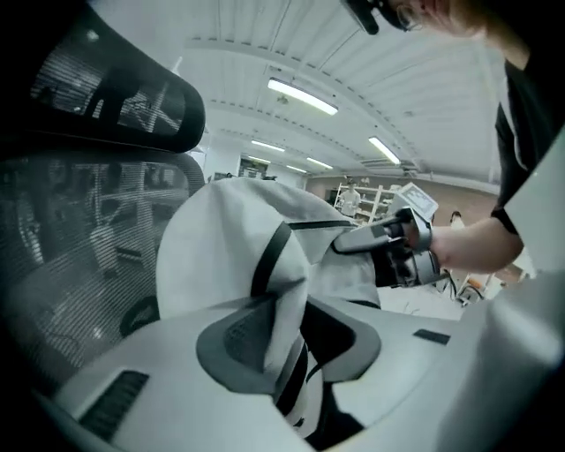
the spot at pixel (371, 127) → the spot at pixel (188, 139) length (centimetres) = 347
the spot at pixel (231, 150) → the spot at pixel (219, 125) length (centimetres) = 144
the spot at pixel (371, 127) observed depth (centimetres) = 218
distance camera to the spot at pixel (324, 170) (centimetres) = 506
